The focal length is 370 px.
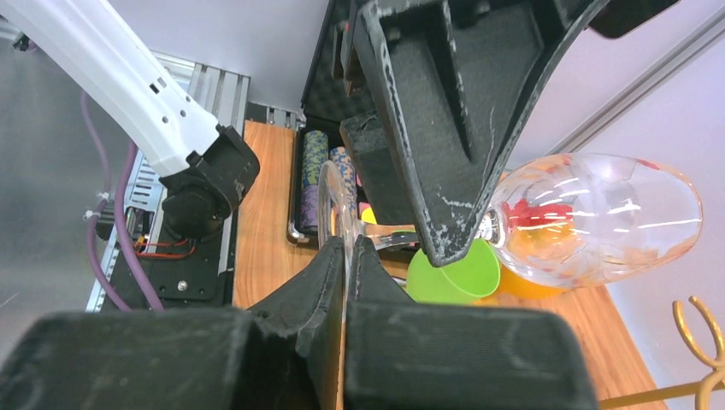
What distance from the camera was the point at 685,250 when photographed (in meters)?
0.179

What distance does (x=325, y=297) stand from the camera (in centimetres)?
8.7

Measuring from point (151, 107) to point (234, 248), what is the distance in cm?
21.1

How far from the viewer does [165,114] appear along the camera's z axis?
1.041 ft

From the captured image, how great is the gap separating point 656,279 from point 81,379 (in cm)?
86.1

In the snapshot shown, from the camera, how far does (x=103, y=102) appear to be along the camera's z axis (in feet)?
0.995

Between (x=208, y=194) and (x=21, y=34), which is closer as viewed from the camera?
(x=208, y=194)

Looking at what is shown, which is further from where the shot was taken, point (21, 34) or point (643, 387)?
point (643, 387)

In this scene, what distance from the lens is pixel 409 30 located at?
4.31 inches

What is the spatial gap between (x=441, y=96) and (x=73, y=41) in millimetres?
296

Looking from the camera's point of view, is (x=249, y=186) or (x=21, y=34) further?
(x=21, y=34)

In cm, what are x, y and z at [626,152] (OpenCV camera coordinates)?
(55.4, -10.5, 75.2)

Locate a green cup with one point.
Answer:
(451, 276)

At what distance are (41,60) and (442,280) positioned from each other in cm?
60.2

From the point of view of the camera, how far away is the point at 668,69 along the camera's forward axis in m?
0.690

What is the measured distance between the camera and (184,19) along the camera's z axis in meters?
0.555

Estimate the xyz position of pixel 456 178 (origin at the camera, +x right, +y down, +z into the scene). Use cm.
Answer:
(3.2, -0.8, 12.0)

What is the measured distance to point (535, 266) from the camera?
166 mm
